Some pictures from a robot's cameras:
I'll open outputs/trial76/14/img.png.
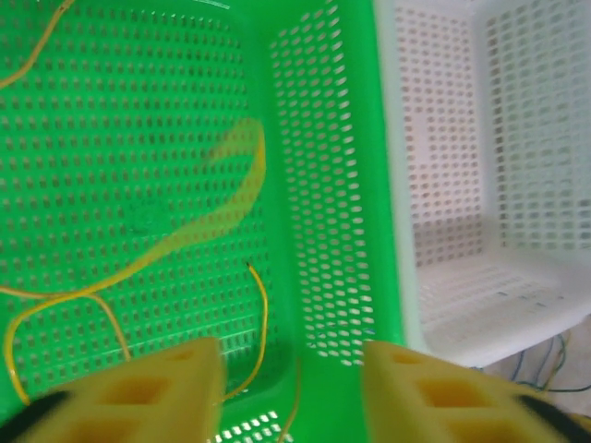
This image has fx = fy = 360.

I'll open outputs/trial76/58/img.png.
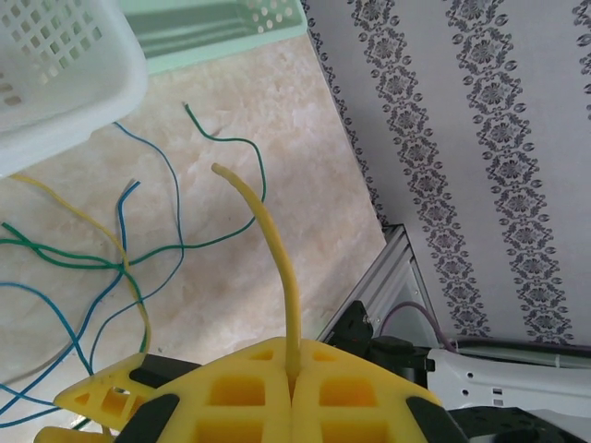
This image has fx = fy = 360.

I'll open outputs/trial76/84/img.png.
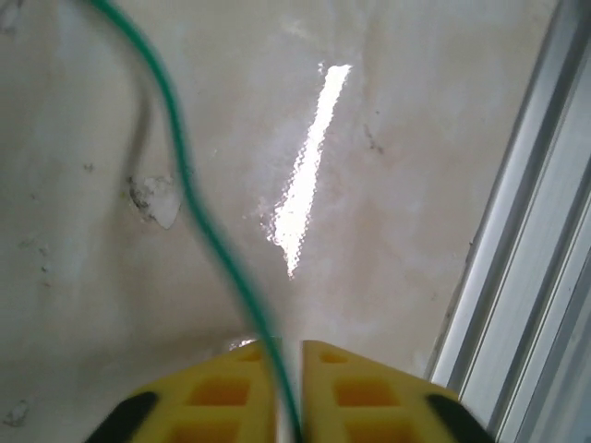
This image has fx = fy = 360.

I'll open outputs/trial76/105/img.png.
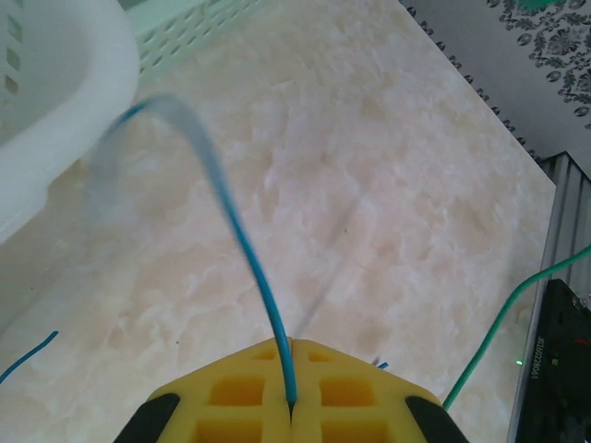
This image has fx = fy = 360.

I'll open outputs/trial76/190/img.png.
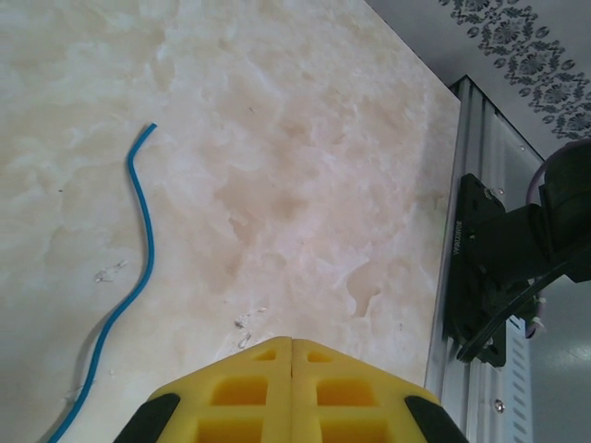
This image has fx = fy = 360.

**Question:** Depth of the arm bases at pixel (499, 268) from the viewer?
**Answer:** 12 inches.

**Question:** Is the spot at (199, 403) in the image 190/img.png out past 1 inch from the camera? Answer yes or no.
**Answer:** Yes.

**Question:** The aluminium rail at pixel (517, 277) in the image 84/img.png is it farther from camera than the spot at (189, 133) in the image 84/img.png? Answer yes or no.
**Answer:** Yes.

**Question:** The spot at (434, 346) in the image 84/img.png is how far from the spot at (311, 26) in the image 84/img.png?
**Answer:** 4 inches.

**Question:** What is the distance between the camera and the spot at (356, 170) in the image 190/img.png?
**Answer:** 12 inches.

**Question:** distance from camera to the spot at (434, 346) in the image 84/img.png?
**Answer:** 5 inches.

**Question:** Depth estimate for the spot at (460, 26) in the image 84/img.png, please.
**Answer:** 4 inches.

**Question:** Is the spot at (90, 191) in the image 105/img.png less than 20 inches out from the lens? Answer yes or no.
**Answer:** Yes.

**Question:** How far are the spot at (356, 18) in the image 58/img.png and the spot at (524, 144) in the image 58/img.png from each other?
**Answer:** 13 inches.

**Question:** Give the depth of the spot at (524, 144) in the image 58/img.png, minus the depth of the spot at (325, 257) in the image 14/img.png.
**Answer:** 10 inches.

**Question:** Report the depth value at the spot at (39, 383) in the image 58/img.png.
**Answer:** 10 inches.

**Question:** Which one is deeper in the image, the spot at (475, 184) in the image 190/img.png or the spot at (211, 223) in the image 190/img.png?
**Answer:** The spot at (475, 184) in the image 190/img.png.

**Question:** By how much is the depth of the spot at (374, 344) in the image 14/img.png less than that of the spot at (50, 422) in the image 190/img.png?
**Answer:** 2 inches.

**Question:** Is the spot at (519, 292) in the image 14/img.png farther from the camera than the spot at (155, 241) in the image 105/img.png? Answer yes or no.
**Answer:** Yes.

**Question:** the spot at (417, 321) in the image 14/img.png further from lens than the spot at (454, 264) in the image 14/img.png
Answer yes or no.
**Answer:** No.

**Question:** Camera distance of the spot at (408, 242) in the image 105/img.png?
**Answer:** 12 inches.

